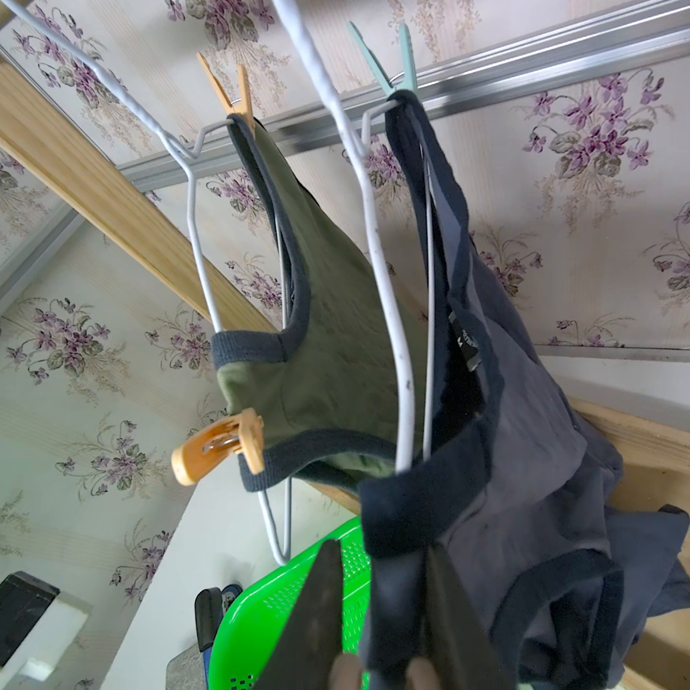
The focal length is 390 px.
Align with the tan clothespin at pixel (235, 434): left or right? Reply in plain English. Hmm, left.
I need the approach-axis distance from the fingertips to the tan clothespin at pixel (235, 434). Measure in centimeters. Reply in plain English. 5.8 centimeters or so.
